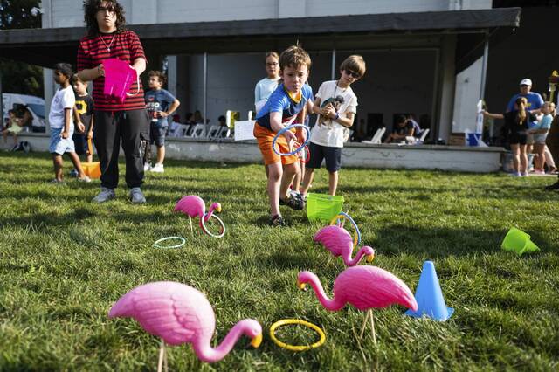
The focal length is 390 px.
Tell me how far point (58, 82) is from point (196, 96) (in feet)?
53.0

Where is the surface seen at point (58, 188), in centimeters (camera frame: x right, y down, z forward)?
(-283, 3, 496)

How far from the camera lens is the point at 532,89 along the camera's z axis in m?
19.5

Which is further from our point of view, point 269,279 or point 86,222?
point 86,222

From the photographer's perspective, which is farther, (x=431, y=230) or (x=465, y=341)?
(x=431, y=230)

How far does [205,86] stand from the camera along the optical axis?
11.5 m

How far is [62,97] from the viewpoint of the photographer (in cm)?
527

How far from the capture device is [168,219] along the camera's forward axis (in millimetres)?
3578

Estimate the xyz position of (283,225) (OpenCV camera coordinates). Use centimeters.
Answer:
(4, 35, 346)

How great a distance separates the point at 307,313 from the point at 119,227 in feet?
6.62

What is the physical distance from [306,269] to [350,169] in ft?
20.5

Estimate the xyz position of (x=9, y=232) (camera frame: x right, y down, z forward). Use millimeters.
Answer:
(-2069, 358, 2963)

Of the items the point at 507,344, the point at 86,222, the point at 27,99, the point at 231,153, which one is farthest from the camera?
the point at 27,99

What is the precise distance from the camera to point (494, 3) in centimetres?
1792

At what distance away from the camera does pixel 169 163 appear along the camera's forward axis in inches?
343

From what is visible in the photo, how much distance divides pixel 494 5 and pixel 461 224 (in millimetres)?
18886

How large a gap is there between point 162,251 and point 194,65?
19.6 metres

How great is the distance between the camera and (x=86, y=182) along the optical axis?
557 centimetres

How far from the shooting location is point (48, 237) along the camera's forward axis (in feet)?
9.50

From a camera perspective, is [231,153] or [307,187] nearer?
[307,187]

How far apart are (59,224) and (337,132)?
2.90 m

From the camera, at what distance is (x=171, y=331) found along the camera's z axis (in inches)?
49.6

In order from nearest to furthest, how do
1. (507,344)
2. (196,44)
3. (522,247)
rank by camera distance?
(507,344) < (522,247) < (196,44)
